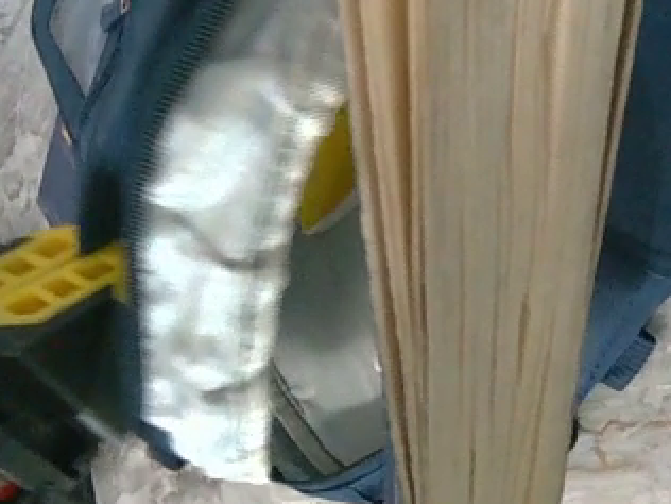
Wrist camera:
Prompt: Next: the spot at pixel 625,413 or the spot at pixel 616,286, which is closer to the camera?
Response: the spot at pixel 616,286

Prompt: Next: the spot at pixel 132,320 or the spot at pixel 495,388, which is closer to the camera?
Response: the spot at pixel 495,388

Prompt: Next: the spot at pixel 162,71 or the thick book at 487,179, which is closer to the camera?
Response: the thick book at 487,179

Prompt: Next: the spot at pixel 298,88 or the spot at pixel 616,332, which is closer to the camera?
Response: the spot at pixel 298,88

